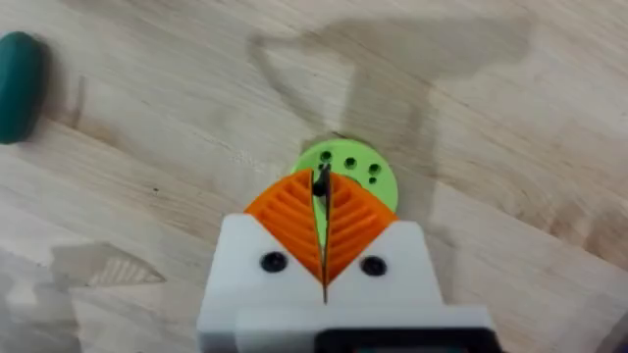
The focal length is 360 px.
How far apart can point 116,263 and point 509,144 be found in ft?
1.172

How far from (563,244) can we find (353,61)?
238 millimetres

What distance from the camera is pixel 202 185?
0.307 meters

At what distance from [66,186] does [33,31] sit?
0.127 meters

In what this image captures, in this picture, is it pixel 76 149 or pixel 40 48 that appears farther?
pixel 76 149

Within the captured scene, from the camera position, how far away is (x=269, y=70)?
28.2 centimetres

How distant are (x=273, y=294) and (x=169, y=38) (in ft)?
0.769

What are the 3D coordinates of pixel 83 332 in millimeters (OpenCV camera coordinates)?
(-227, 157, 347)

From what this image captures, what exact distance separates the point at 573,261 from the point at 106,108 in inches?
16.39

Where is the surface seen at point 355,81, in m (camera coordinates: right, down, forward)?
(0.030, -0.071, 0.282)

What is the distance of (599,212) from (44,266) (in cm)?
49.2

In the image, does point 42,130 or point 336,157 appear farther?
point 42,130

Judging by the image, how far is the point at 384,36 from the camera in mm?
273

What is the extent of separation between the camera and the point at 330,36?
275mm

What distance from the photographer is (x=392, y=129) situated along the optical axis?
29.0 centimetres

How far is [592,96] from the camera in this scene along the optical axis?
0.912 feet

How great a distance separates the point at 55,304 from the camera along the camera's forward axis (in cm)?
34.1

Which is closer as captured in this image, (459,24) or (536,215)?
(459,24)

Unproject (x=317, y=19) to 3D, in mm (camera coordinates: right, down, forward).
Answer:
(0, -116, 272)

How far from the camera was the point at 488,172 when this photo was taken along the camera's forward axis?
0.295m

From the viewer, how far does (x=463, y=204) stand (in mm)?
302
